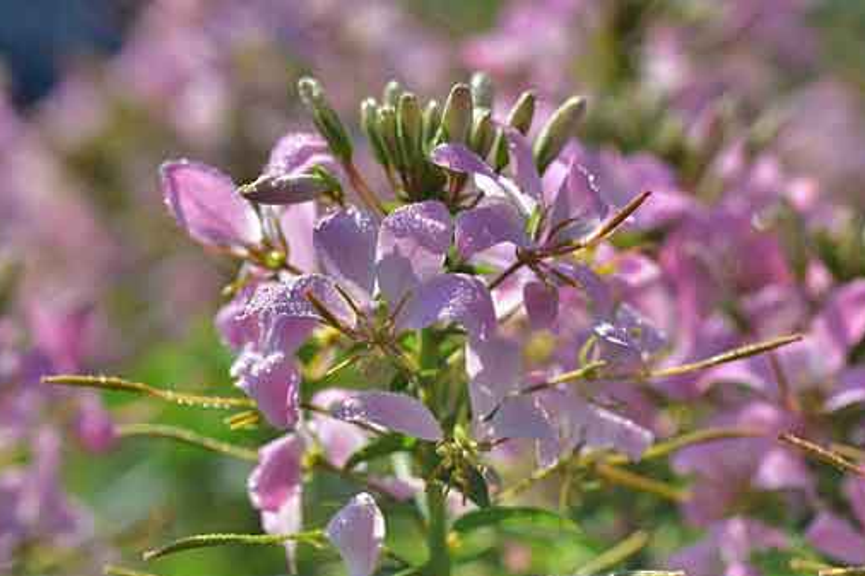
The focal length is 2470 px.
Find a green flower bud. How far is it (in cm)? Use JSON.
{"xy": [325, 118], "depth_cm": 42.6}
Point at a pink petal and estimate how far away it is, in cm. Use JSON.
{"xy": [294, 303], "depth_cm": 39.1}
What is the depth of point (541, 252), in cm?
40.9
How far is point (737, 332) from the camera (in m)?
0.497
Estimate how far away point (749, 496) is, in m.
0.487
